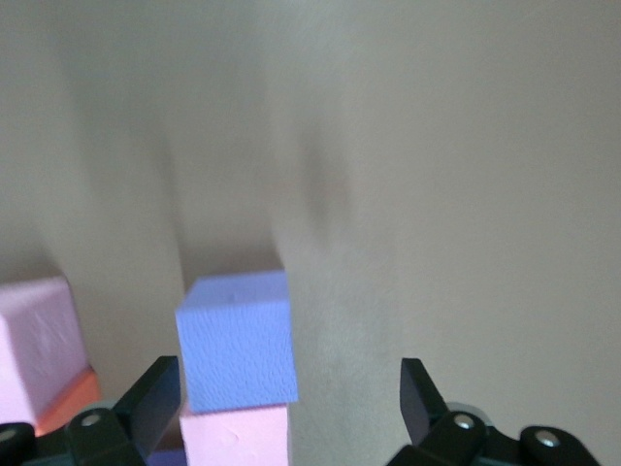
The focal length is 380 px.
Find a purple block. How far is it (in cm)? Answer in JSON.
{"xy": [234, 317], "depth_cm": 19.2}
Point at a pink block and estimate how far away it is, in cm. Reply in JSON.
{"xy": [42, 345], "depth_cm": 21.5}
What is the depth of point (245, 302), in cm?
19.8
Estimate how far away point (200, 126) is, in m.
0.238
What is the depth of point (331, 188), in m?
0.252
